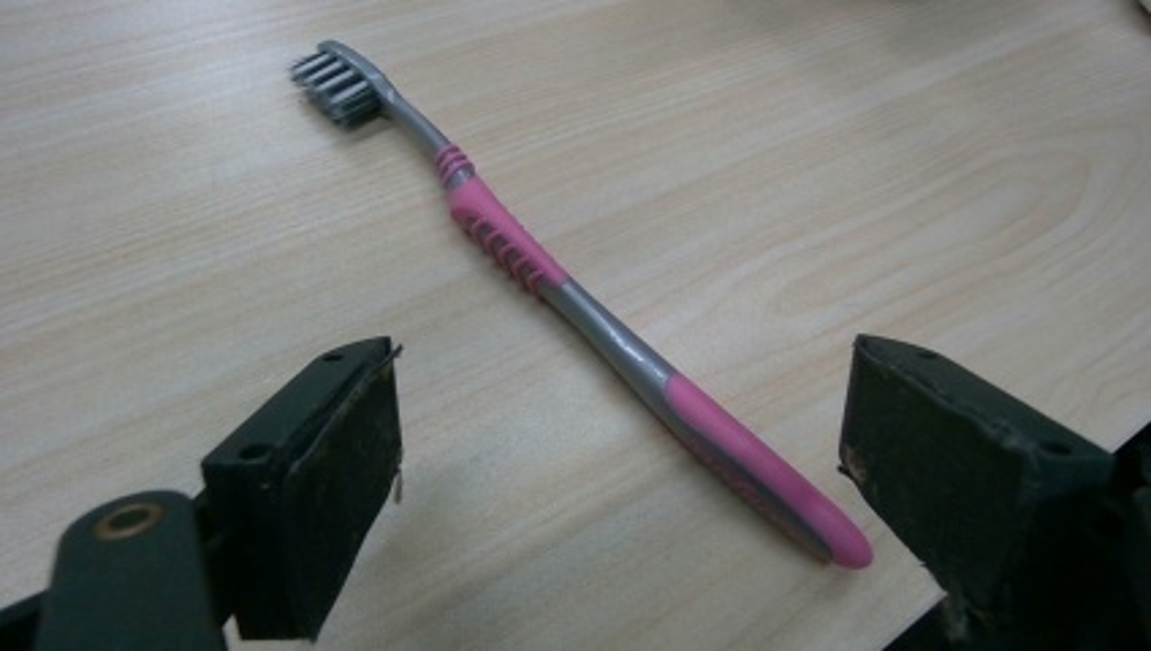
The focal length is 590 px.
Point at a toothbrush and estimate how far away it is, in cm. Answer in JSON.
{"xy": [346, 85], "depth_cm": 15.8}
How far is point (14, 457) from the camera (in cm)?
10.9
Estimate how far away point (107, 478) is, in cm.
10.8
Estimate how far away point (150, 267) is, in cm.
13.0
